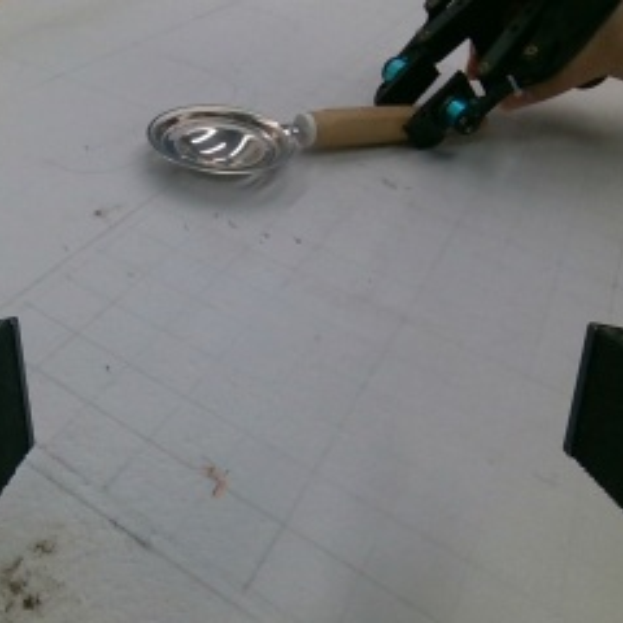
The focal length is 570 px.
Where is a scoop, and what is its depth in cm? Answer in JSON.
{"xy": [216, 138], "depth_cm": 28.9}
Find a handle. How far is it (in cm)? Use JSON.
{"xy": [336, 128], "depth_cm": 30.2}
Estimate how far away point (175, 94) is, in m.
0.344
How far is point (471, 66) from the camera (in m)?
0.338
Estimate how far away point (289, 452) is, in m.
0.174
